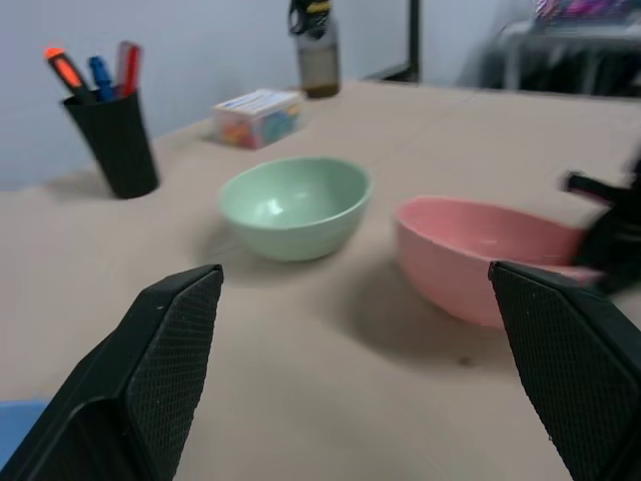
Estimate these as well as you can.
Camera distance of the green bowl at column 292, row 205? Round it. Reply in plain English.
Somewhere near 42 cm.
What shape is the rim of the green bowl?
Round
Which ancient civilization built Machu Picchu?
The Inca
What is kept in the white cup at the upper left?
The cup there is black, not white, and it holds pens or markers.
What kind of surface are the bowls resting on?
They are resting on a light beige tabletop.
